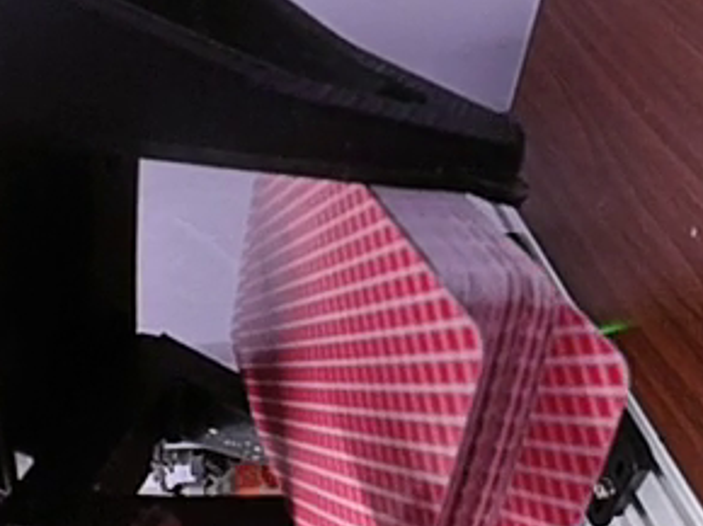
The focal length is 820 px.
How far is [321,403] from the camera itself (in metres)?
0.12

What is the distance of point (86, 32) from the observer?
0.09m

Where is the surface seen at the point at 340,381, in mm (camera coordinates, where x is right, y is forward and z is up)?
(-2, 113, -16)

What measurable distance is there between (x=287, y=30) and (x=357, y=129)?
36 millimetres

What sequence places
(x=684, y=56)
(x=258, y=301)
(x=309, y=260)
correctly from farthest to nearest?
(x=684, y=56) → (x=258, y=301) → (x=309, y=260)

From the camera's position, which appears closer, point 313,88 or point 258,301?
point 313,88

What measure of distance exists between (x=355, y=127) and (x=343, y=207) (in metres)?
0.01

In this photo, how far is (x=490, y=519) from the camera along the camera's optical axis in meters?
0.09

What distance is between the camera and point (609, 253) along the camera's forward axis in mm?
431

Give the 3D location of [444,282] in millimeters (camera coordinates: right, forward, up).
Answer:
(10, 85, -2)

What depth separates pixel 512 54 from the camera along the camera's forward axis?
57.4cm

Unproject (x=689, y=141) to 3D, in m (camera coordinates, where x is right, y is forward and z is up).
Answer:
(0.157, 0.358, 0.054)

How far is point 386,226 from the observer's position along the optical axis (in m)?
0.10

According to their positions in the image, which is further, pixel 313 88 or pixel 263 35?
pixel 263 35

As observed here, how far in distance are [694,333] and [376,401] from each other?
0.30 m

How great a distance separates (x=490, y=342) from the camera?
0.08m

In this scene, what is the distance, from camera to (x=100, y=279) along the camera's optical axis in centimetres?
16.0

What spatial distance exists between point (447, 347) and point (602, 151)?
14.83 inches

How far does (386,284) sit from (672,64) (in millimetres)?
321

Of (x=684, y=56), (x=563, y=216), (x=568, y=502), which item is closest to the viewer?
(x=568, y=502)

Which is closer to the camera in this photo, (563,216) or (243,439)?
(243,439)

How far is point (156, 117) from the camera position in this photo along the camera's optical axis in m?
0.10
